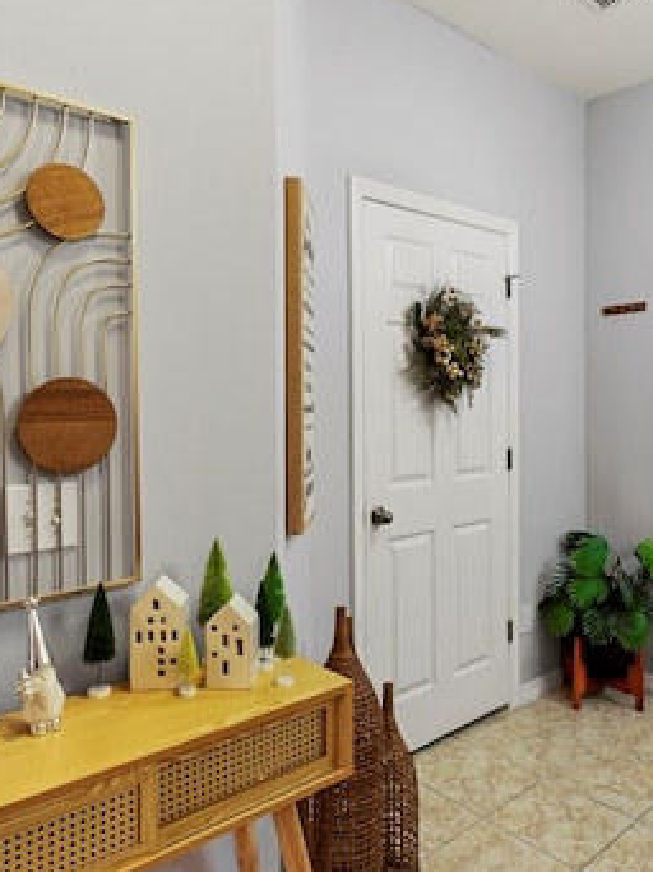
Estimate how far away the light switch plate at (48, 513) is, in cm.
123.1
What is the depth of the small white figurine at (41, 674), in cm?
110.6
